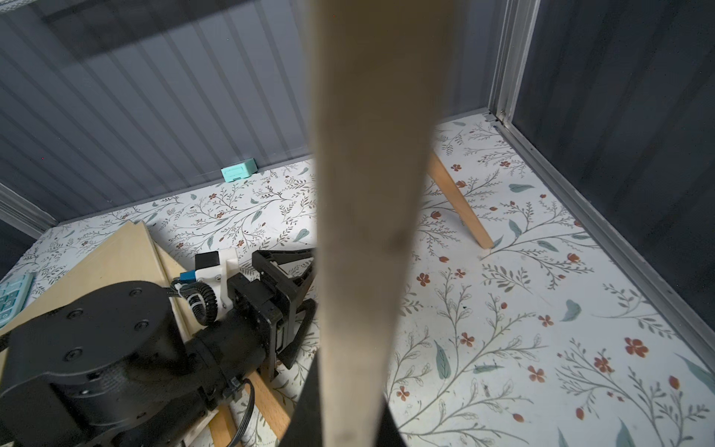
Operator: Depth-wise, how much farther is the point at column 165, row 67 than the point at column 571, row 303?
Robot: 18.7 cm.
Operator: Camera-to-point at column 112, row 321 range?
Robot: 13.9 cm.
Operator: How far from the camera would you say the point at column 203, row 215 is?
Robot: 53.4 cm.
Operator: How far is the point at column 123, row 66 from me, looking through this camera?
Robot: 45.2 cm.
